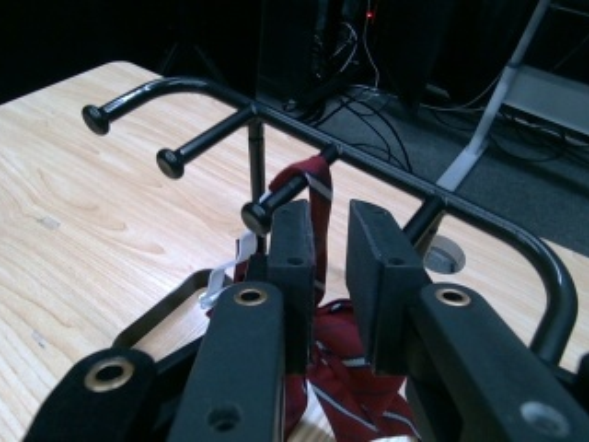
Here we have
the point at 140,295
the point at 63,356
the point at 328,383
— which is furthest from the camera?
the point at 140,295

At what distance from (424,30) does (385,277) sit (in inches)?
62.88

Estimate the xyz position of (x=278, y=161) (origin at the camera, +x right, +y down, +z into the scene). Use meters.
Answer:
(-0.018, -0.069, 0.462)

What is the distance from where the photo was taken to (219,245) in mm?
368

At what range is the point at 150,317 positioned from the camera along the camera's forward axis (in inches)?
11.24

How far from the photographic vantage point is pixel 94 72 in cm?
58.5

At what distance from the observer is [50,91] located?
1.778ft

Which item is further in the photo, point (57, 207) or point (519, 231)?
point (57, 207)

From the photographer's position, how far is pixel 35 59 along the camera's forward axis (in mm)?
1043

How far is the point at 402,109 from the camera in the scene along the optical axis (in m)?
1.83

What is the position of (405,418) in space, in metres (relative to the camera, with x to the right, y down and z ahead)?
(0.060, 0.106, 0.213)

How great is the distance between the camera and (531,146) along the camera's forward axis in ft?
5.52

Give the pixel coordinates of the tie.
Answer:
(311, 185)

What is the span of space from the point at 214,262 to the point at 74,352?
0.12 metres

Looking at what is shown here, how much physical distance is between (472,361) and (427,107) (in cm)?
195.5

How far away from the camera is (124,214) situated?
0.39 m

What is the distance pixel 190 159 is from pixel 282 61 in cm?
160.3

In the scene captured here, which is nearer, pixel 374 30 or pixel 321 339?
pixel 321 339
